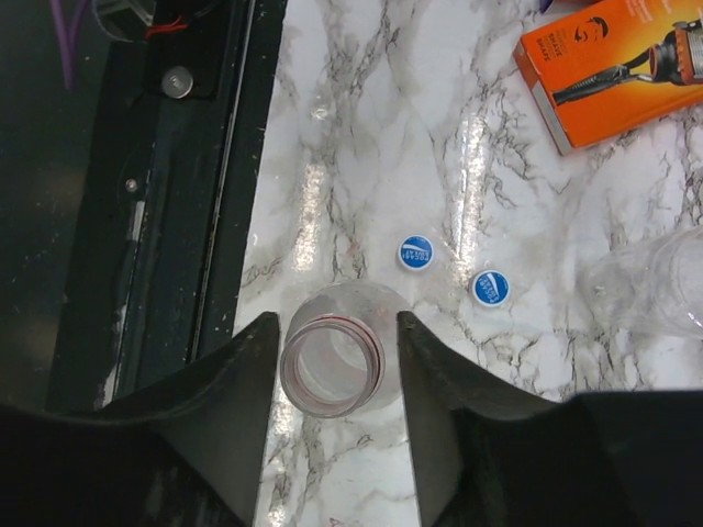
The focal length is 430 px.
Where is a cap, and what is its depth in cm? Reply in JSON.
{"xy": [489, 286], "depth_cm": 32.9}
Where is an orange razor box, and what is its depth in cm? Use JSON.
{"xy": [613, 66], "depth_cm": 32.6}
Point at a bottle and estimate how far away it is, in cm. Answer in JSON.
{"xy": [341, 348], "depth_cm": 17.5}
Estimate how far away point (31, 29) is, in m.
0.414
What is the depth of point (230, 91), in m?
0.387
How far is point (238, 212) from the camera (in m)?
0.378
